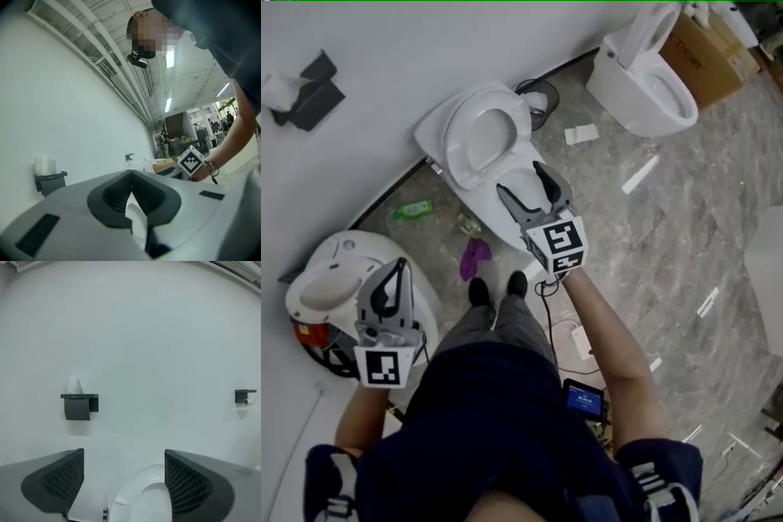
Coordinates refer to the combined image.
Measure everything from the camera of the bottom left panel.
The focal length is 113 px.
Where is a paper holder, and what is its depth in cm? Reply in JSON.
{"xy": [79, 405], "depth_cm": 54.4}
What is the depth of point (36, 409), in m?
0.64
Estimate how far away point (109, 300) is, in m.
0.67
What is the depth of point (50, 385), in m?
0.64
